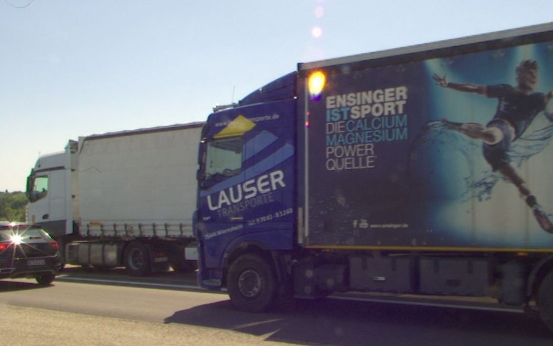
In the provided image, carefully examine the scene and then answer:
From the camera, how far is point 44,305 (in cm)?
1062

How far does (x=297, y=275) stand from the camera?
933 cm

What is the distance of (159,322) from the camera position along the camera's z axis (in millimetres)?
8798

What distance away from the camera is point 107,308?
33.1ft

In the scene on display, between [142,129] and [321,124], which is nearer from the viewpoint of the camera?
[321,124]

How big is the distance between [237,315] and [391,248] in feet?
9.16

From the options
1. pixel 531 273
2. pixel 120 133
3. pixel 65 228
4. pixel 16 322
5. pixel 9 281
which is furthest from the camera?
pixel 65 228

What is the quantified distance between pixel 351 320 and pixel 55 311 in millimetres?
5073

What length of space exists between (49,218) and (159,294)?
26.0ft

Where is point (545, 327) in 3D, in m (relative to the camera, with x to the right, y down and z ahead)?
(3.82, 2.11, 8.05)

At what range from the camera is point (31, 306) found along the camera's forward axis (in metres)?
10.7

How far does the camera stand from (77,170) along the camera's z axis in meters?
18.0

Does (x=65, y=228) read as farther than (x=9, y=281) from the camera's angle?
Yes

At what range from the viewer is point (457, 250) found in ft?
25.7

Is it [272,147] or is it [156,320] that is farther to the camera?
[272,147]

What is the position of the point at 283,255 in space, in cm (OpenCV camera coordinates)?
(13, 132, 958)

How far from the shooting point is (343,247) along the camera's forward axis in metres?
8.79

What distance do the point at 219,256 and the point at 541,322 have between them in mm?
5300

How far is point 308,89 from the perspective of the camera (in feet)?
30.8

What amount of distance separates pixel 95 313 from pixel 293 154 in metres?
4.20

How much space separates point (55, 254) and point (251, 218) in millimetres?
6706

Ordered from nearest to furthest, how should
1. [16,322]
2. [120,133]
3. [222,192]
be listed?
[16,322] < [222,192] < [120,133]

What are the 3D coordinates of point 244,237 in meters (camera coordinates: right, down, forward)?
(-0.54, 1.05, 9.86)
